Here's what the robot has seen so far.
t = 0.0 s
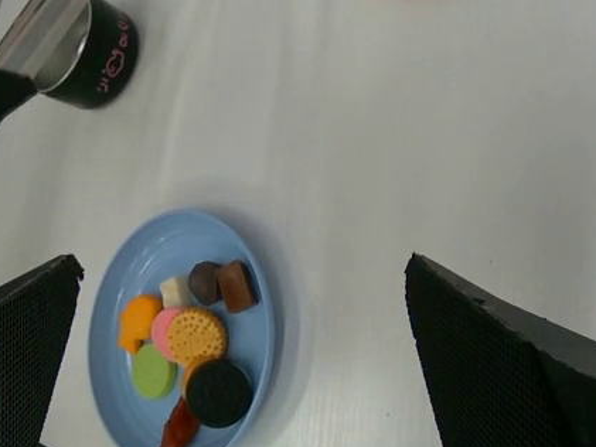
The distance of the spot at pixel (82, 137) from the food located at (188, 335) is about 29.7 centimetres.
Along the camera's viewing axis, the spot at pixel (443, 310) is 11.9 centimetres out.
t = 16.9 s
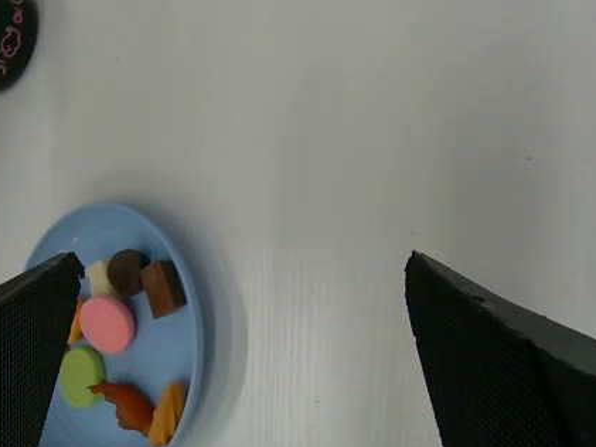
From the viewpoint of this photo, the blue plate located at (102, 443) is 39.7 centimetres away.
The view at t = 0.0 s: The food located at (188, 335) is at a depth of 41.9 centimetres.
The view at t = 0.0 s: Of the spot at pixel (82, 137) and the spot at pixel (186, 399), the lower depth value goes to the spot at pixel (186, 399).
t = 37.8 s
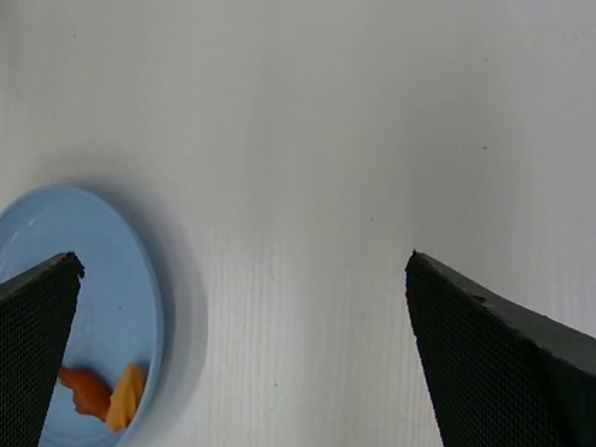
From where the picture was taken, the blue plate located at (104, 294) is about 38.5 centimetres away.
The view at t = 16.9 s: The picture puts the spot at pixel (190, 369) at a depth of 36.5 centimetres.
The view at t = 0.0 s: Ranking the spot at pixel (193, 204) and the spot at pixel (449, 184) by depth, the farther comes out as the spot at pixel (193, 204).
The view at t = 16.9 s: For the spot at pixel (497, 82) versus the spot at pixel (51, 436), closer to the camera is the spot at pixel (497, 82).
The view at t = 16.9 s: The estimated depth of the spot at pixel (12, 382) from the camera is 11.1 centimetres.
